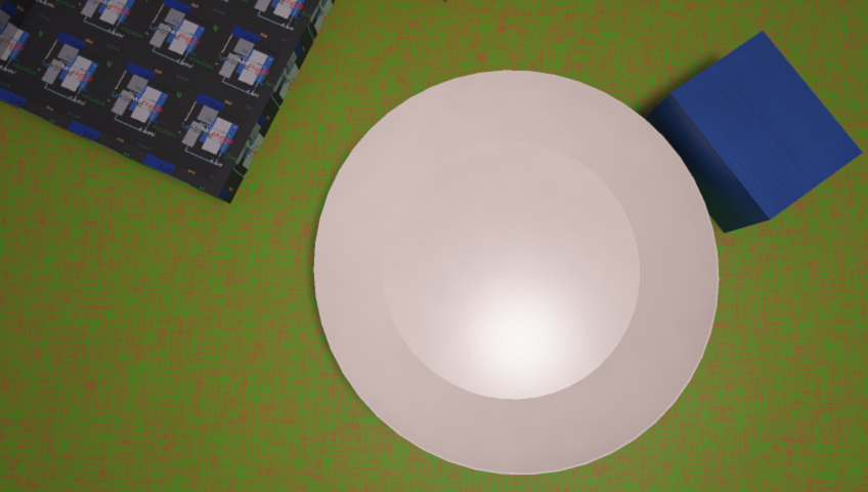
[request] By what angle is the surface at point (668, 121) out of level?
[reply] Around 90 deg.
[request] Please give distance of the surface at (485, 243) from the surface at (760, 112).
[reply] Around 19.6 cm.
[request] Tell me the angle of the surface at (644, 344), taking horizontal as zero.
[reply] Around 29 deg.
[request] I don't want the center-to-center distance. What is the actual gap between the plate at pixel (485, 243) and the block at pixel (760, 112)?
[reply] Around 0.8 cm.
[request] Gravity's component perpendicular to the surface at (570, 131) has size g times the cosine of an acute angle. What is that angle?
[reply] Around 29 deg.
